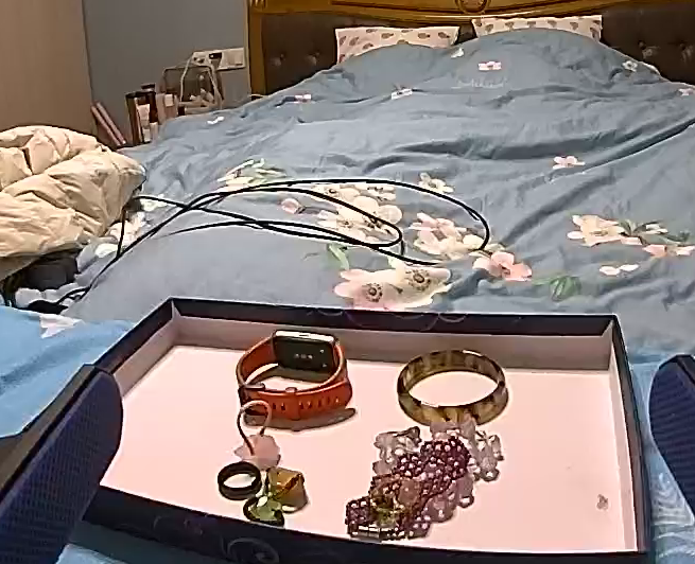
Operator: Tell me the distance between the camera and pixel (79, 160). I need it in metres. Reply in plain English.
Robot: Pixel (79, 160) lies at roughly 1.05m from the camera.
Operator: Tell me the distance between the camera and pixel (236, 52). I need it in metres. Reply in plain English.
Robot: Pixel (236, 52) lies at roughly 2.60m from the camera.
Operator: Tell me the distance between the camera and pixel (627, 13). I need it in metres. Reply in plain English.
Robot: Pixel (627, 13) lies at roughly 1.94m from the camera.
